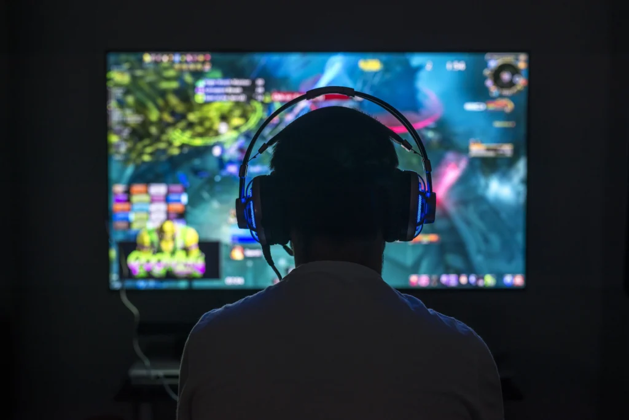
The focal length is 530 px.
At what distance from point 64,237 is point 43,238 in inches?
4.0

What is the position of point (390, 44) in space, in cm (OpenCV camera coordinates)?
(37, -80, 256)

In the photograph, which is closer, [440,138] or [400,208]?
[400,208]

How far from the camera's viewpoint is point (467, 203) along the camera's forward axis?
93.8 inches

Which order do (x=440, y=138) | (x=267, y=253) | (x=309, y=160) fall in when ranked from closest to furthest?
(x=309, y=160), (x=267, y=253), (x=440, y=138)

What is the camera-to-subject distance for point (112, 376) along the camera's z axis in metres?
2.57

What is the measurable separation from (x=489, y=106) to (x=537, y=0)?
64 centimetres

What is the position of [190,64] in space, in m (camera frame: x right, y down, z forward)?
(-0.55, -0.65, 2.36)

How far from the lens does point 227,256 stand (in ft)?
7.80

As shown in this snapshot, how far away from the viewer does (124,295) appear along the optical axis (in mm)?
2504

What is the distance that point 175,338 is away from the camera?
2342 millimetres

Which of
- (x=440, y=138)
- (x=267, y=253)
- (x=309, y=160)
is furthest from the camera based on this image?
(x=440, y=138)

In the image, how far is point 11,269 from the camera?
99.3 inches

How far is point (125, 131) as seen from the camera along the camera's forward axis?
2363 millimetres

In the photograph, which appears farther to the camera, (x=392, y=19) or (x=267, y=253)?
(x=392, y=19)

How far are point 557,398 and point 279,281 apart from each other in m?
2.32

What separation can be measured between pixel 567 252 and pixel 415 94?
3.56 ft

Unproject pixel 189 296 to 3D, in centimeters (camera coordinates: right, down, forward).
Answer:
(-60, 41, 252)

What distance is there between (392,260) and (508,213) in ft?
1.87

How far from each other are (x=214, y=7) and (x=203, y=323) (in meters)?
2.08

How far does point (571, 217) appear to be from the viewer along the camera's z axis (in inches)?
101

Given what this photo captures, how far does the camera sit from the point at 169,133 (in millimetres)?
2342
